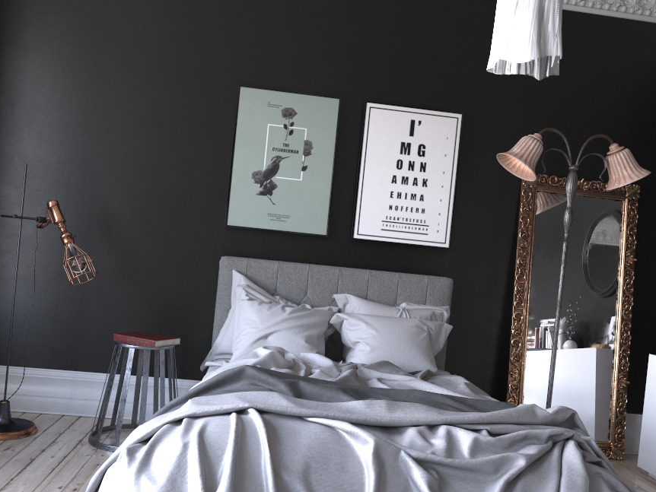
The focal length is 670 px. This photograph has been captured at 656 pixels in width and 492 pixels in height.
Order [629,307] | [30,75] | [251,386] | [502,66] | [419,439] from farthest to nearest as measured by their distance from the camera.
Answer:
[629,307]
[30,75]
[251,386]
[419,439]
[502,66]

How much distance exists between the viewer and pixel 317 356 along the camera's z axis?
4.02 m

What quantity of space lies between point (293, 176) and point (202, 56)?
1.14m

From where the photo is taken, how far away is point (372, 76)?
5292 mm

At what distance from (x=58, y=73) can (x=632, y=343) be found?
497 centimetres

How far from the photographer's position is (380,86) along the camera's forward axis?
530 centimetres

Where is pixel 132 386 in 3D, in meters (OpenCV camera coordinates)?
(-1.48, 1.06, 5.07)

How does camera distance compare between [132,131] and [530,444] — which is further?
[132,131]

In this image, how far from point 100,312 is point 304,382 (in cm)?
254

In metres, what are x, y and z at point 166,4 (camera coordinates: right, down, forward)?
(-1.21, -1.81, 5.14)

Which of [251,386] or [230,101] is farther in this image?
[230,101]

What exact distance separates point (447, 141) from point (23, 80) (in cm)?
321

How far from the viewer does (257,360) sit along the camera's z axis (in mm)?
3552

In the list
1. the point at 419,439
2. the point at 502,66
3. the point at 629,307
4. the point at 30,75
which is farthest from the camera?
the point at 629,307

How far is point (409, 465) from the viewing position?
2554mm

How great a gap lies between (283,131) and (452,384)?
2323 mm

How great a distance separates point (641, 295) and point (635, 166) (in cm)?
131

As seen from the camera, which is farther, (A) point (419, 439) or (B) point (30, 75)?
(B) point (30, 75)

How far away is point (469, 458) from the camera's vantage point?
2679 millimetres

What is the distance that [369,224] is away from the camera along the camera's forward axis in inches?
206

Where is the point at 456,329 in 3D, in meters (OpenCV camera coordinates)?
(1.03, 0.67, 5.35)

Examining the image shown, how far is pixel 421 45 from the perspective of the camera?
17.5ft

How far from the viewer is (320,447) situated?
8.59ft
